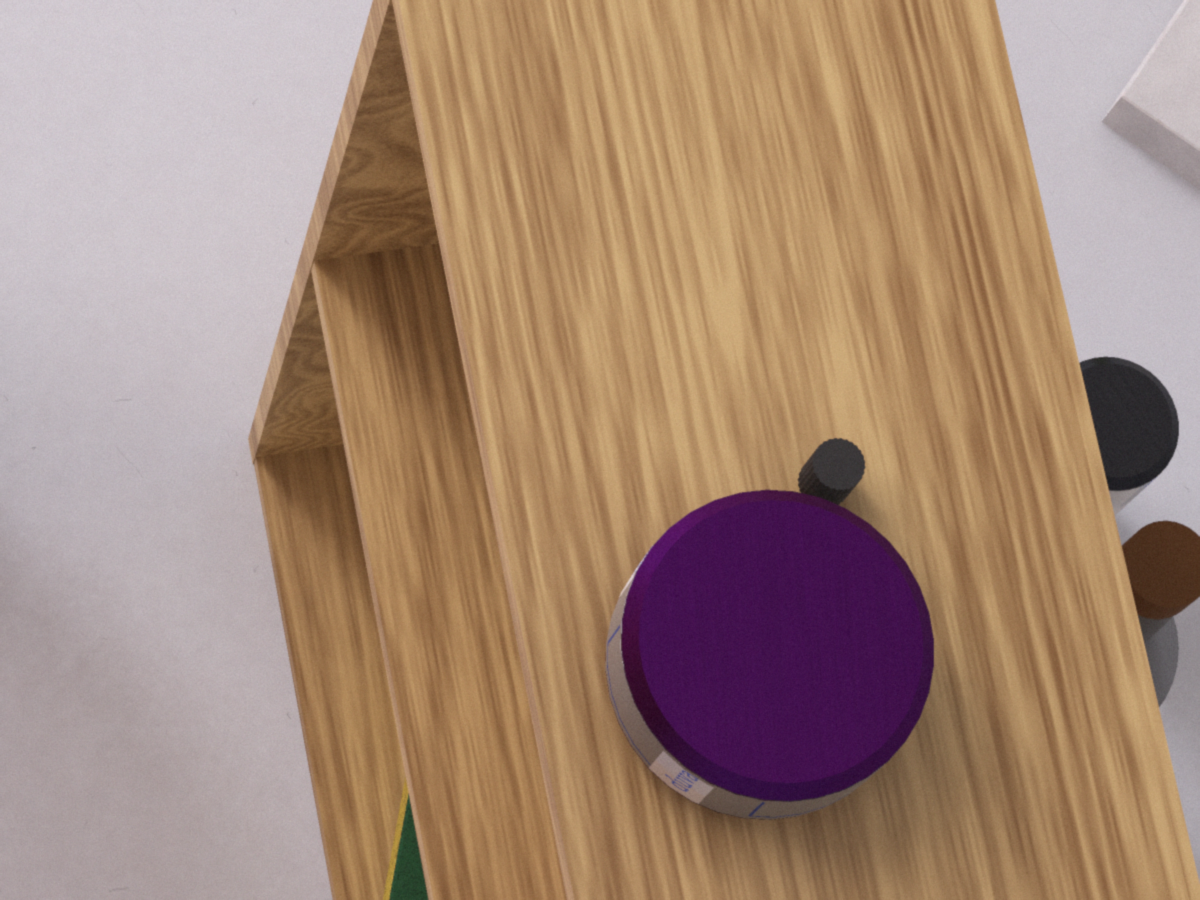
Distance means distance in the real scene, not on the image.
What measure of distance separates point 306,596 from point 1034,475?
20.96 inches

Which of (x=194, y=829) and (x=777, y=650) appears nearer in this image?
(x=777, y=650)

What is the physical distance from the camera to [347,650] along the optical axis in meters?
1.637

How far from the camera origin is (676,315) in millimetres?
1162

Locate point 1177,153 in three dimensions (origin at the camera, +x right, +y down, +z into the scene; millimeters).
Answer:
(242, -124, 1744)

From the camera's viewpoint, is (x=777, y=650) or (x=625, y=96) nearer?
(x=777, y=650)

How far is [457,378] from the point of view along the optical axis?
141.1cm

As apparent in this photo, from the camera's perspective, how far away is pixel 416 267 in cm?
141.9

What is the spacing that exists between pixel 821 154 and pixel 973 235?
0.049 metres

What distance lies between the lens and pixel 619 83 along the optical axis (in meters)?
1.178

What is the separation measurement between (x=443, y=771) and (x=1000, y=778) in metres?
0.283

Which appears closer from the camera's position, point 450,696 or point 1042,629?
point 1042,629

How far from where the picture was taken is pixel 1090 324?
5.694 feet

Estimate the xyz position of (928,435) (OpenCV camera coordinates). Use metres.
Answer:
(0.092, -0.004, 1.165)

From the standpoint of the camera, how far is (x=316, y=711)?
162.9 centimetres

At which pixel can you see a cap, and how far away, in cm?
(832, 470), 113.6 cm

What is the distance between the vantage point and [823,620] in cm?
110.9

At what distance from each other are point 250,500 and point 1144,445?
35.5cm
